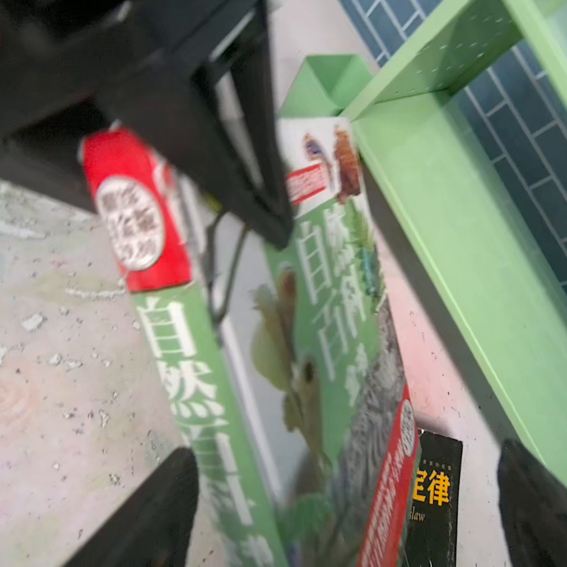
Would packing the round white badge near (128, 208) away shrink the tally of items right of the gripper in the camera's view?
no

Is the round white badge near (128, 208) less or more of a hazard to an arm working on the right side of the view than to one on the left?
less

